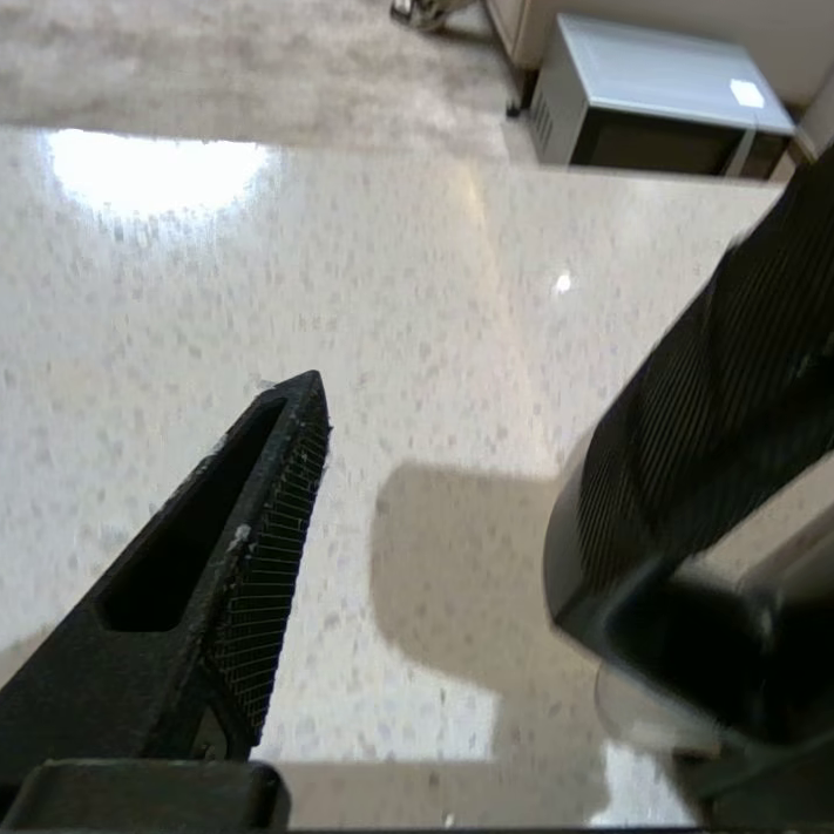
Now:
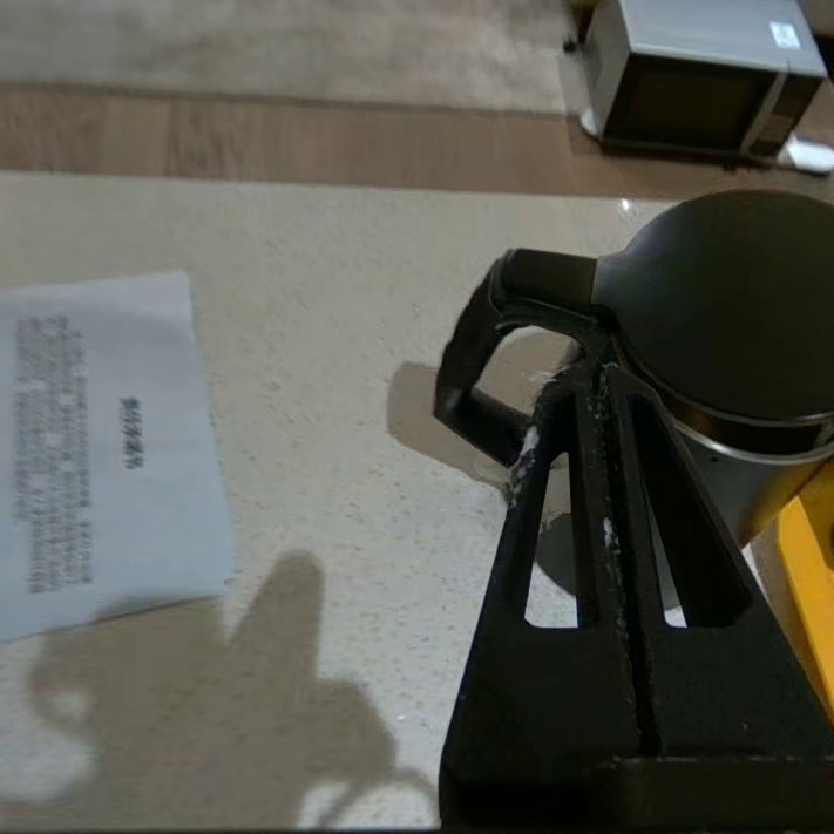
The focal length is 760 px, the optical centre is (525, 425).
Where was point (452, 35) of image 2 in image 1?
[384, 100]
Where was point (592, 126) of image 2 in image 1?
hidden
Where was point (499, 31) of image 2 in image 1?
[435, 95]
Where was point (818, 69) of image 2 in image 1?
[785, 126]
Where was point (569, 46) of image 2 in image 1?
[512, 112]
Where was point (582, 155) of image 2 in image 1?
hidden
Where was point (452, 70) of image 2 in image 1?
[386, 135]
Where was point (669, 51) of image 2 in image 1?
[629, 105]
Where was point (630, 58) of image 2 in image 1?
[588, 112]
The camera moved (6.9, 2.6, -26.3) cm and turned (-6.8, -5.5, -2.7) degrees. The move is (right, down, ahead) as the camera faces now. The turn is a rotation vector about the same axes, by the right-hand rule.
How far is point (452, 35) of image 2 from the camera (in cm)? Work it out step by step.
Match in image 1: (384, 100)
Lens distortion: small
With the camera's turn undone = (384, 100) rotated by (6.8, 5.5, 2.7) degrees = (470, -13)
Disparity in y = -13 − 35 = -48 px
Pixels from centre = -13 − 425 = -438 px
Depth = (focal length × move down − pixels from centre × move ahead) / disparity = (760 × 2.6 − (-438) × (-26.3)) / (-48) = (1976 − 11519.4) / (-48) = -9543.4 / (-48) = 198.8 cm
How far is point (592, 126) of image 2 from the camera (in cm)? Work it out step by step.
Match in image 1: hidden, so can't triangulate
Estimated depth ≈ 191.4 cm
